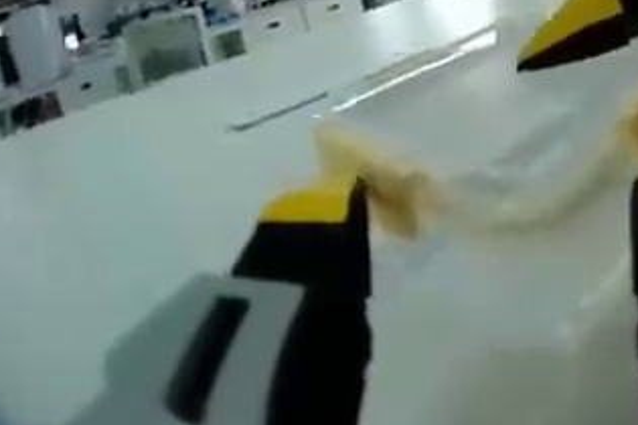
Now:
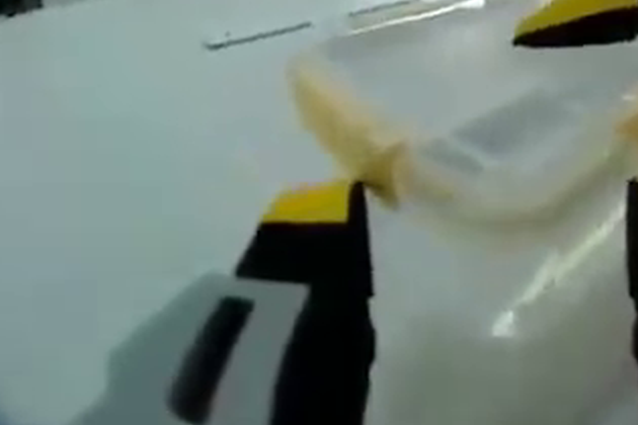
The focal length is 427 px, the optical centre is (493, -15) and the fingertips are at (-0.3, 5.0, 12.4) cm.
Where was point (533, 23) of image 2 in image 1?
[530, 49]
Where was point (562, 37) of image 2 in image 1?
[560, 56]
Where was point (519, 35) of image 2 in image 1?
[521, 62]
